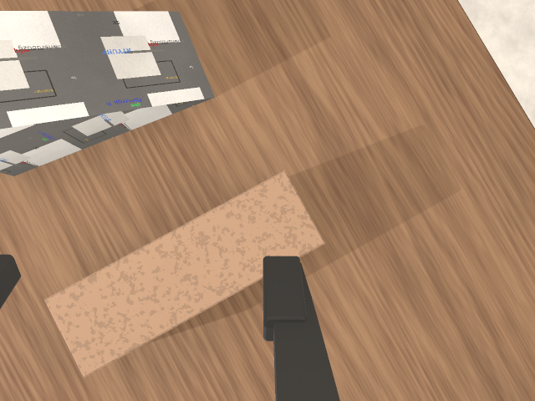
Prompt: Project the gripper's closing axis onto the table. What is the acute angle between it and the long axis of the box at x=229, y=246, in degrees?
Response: 29

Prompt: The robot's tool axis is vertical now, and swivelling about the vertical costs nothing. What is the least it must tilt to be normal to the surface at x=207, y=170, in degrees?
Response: 0

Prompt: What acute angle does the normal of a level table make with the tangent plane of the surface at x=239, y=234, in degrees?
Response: 90

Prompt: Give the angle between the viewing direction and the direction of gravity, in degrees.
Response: 5

